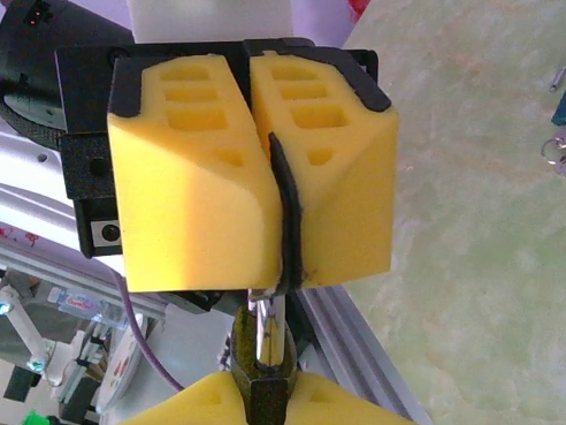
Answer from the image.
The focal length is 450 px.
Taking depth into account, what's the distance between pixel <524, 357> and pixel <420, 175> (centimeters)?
17.3 cm
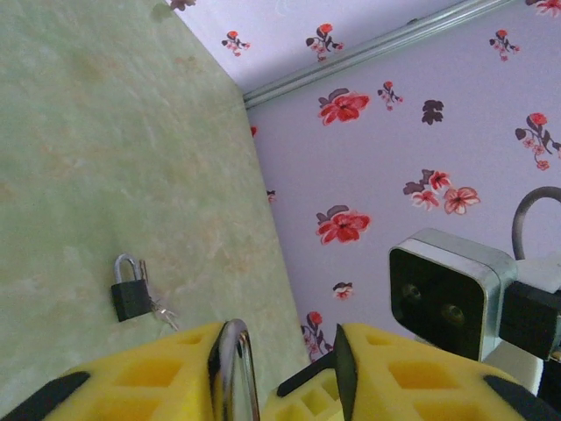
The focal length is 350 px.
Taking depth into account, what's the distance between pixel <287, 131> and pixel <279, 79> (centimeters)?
12.3 cm
